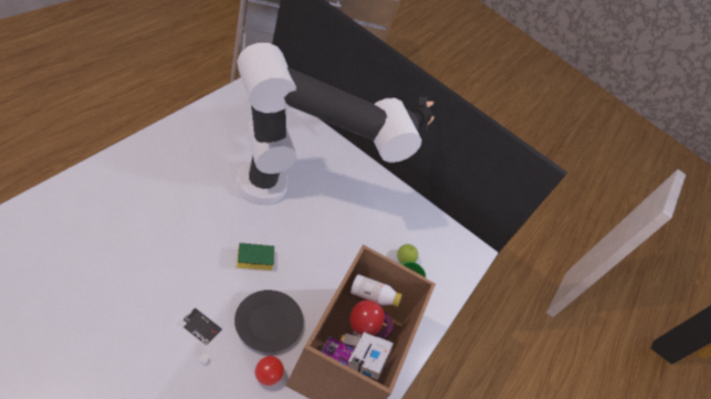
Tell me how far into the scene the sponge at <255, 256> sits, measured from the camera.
142 cm.
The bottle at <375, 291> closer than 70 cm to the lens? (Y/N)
N.
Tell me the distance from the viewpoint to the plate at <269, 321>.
136 cm.
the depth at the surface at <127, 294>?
131 cm.
